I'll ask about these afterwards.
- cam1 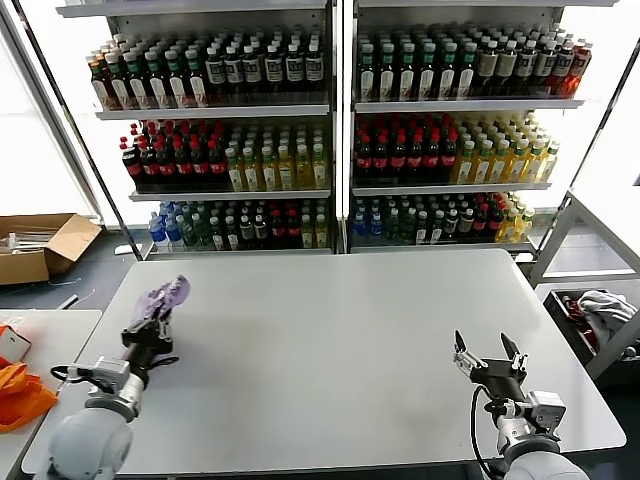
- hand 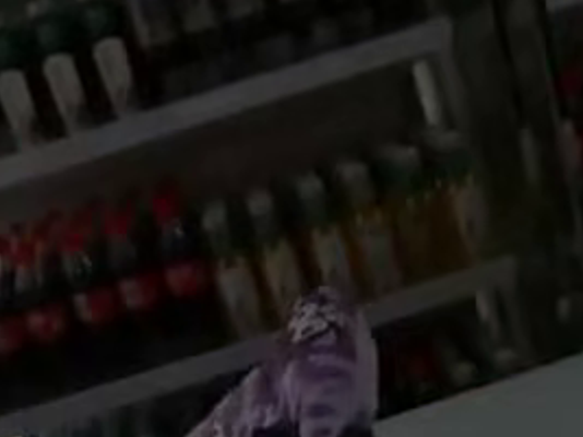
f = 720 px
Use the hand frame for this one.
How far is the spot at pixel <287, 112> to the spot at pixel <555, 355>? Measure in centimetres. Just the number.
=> 65.3
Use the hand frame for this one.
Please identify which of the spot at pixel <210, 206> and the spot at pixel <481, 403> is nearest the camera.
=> spot at pixel <481, 403>
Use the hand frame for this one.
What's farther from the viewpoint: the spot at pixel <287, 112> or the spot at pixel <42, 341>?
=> spot at pixel <287, 112>
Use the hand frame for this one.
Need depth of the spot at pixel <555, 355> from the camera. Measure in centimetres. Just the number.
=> 104.0
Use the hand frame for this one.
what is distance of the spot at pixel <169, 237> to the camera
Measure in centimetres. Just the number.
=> 104.4
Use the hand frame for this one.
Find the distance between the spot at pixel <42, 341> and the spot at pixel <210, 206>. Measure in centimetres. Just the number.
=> 32.4
